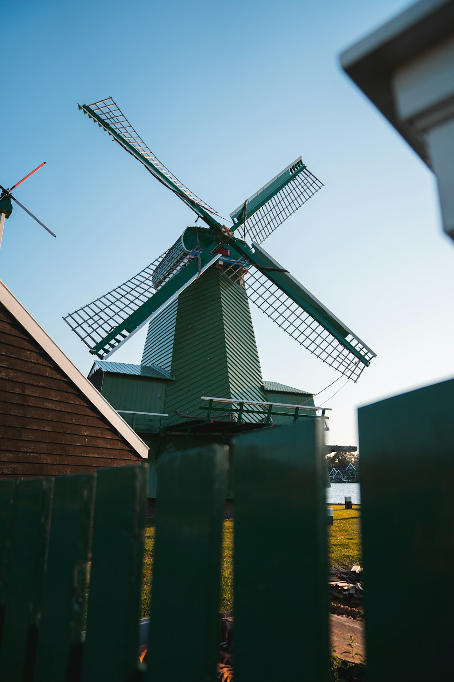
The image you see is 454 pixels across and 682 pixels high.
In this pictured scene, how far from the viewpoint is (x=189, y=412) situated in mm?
12461

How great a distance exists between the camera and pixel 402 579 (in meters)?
0.63

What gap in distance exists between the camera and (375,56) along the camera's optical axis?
99 centimetres

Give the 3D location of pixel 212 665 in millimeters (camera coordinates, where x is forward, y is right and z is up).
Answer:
(767, -25, -576)

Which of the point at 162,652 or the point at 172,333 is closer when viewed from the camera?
the point at 162,652

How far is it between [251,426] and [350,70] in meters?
11.4

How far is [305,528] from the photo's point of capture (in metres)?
0.70

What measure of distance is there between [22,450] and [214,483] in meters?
5.13

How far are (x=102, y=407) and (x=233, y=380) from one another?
6867 mm

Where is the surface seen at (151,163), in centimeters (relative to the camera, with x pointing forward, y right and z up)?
(1466, -257, 602)

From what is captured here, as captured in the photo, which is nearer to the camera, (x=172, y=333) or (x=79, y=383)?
(x=79, y=383)

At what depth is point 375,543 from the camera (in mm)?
674

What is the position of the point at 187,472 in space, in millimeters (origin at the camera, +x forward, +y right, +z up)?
(900, -83, -274)

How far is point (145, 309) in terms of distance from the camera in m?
12.6

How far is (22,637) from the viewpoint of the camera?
1252 millimetres

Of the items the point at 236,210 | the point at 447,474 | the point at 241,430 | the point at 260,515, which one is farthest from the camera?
the point at 236,210

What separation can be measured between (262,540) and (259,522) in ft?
0.10

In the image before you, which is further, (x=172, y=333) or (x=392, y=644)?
(x=172, y=333)

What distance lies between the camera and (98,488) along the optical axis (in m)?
1.10

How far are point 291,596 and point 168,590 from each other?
30 centimetres

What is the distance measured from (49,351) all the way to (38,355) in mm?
147

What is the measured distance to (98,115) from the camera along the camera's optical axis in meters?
14.3

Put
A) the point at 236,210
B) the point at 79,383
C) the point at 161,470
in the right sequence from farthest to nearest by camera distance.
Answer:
the point at 236,210 → the point at 79,383 → the point at 161,470
